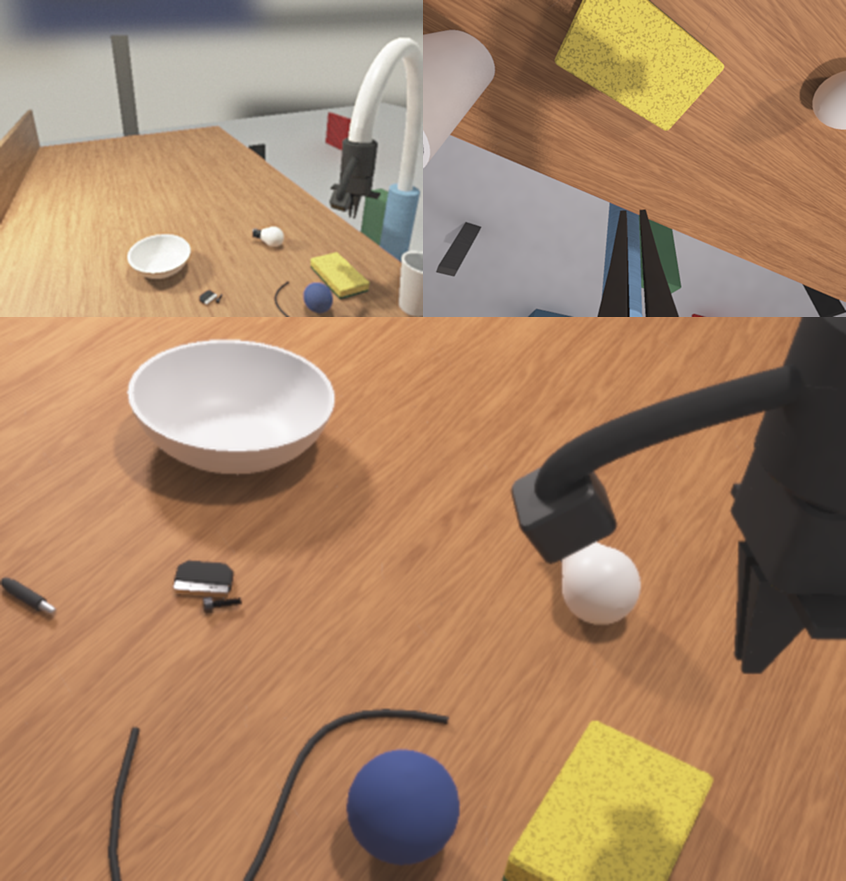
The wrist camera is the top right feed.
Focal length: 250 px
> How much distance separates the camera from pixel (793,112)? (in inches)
9.6
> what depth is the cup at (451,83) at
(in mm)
153
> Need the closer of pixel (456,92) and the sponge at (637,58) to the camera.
pixel (456,92)
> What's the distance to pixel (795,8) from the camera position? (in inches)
7.4
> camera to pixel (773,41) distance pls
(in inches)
8.0
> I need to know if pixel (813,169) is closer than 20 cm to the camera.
No.
